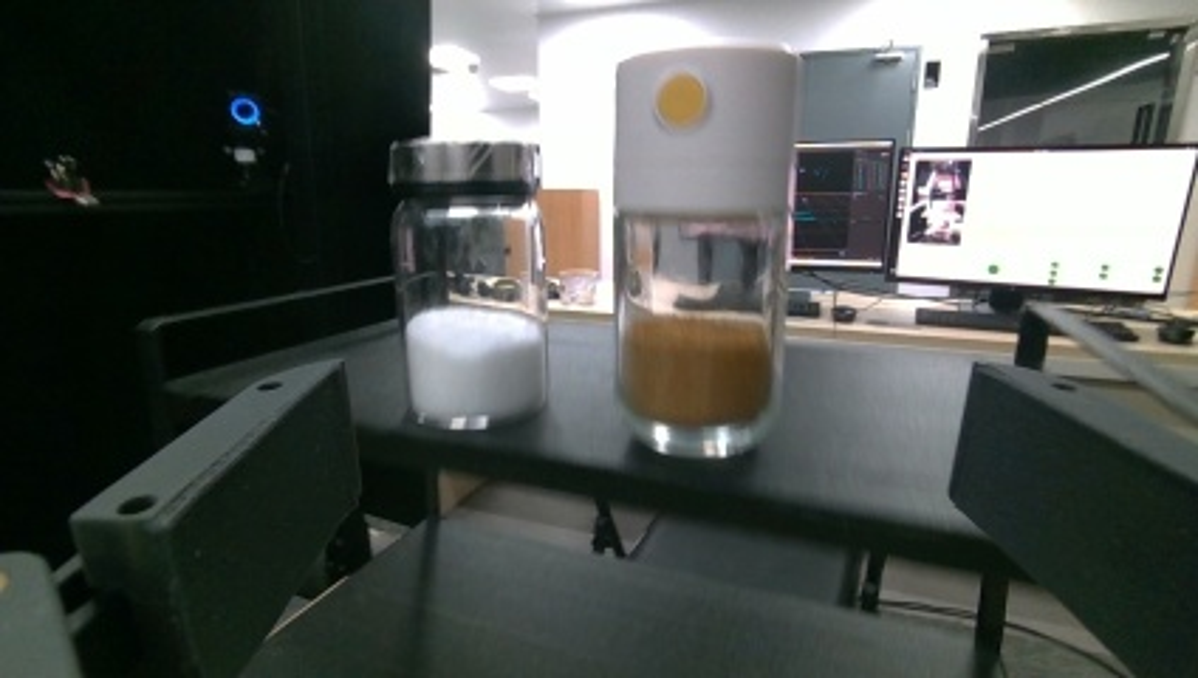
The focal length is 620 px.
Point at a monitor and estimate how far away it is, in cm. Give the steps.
Position in the image: (843, 168)
Edge pixels: (838, 269), (845, 142)
Span in pixels = sqrt((845 - 838)^2 + (269 - 142)^2) = 127 px
Actual span ≈ 33.7 cm
Distance from the camera = focal length * actual span / span in pixels = 620 * 33.7 / 127 = 164.5 cm
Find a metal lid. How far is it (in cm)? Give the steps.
Position in the image: (493, 165)
Edge pixels: (463, 189), (464, 144)
Span in pixels = sqrt((464 - 463)^2 + (189 - 144)^2) = 45 px
Actual span ≈ 2.7 cm
Distance from the camera = focal length * actual span / span in pixels = 620 * 2.7 / 45 = 37.2 cm
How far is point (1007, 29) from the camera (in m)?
2.807
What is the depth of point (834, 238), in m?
1.684
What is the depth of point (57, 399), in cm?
109.0
